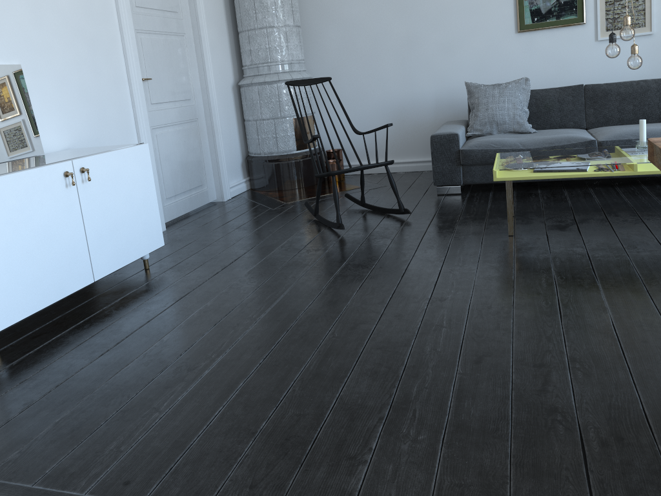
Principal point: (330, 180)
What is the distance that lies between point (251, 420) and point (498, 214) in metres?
2.46

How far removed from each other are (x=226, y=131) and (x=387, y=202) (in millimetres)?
1774

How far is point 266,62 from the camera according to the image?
5.24 m

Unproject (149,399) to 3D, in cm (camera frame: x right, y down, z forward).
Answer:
(-60, 73, 189)

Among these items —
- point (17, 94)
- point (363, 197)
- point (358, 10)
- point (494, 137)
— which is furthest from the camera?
point (358, 10)

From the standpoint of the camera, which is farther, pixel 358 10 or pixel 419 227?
pixel 358 10

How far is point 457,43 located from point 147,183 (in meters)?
3.28

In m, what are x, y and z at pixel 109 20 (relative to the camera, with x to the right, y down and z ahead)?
(-1.49, -1.07, 3.84)

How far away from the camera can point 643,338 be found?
1.94 m

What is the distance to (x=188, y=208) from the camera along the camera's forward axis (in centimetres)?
473

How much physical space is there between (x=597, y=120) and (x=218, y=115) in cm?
322

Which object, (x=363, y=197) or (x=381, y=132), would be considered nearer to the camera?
(x=363, y=197)

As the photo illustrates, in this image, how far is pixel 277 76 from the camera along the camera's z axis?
522 centimetres

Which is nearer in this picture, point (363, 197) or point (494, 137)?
point (363, 197)

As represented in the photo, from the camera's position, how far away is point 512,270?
269 centimetres

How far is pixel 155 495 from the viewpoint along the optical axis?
4.69 ft

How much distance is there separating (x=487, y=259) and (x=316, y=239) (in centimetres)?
113

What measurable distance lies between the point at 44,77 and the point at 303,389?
2.48 meters

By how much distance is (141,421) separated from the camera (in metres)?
1.76

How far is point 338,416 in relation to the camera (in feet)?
5.51

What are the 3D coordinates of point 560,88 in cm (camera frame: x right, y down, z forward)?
(193, -77, 477)

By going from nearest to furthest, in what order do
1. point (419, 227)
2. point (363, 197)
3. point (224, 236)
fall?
1. point (419, 227)
2. point (224, 236)
3. point (363, 197)

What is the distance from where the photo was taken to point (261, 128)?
533 cm
